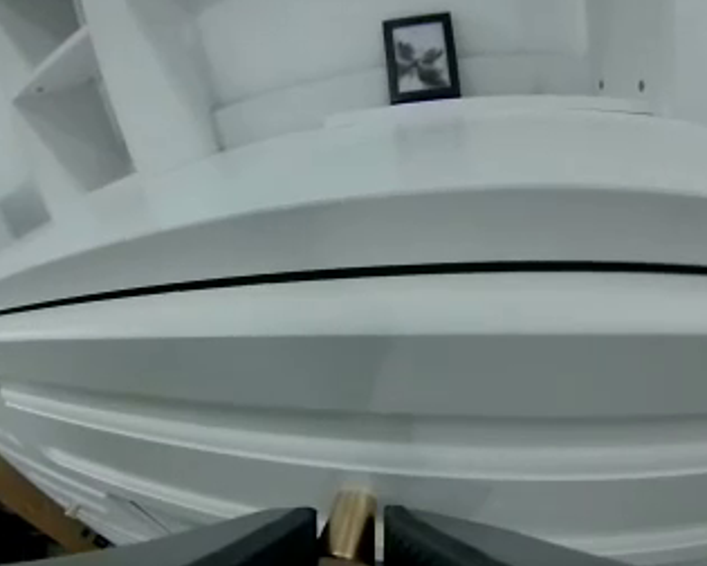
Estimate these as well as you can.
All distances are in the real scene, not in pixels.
Point (299, 48) lies at a distance from point (357, 46) of about 111 millimeters.
The range from the camera to point (465, 102) is 511 millimeters.
From where the picture was taken, point (299, 48) is about 603 millimeters away.
The distance separating point (61, 551) and point (465, 102) is roughly 1541 millimeters.
Measured from the camera, point (68, 203) sits behind point (131, 50) by 146 millimeters.
Looking through the camera, point (61, 551) is about 648 millimeters away.
The distance from the camera to point (357, 46) is 583 millimeters.
From point (586, 93) to point (68, 203) it is 1027 millimeters.
